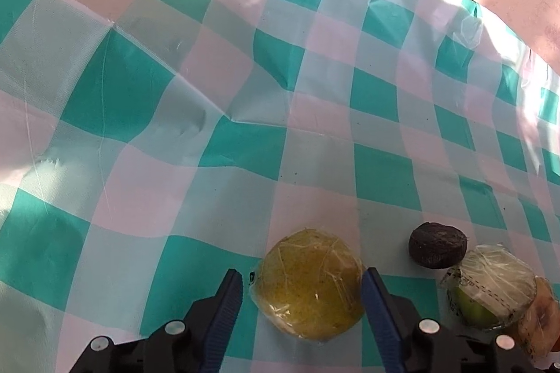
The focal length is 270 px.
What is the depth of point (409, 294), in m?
0.15
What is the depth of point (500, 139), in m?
0.30
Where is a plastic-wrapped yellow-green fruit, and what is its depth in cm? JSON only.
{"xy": [305, 287], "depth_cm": 11.9}
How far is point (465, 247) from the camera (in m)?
0.15
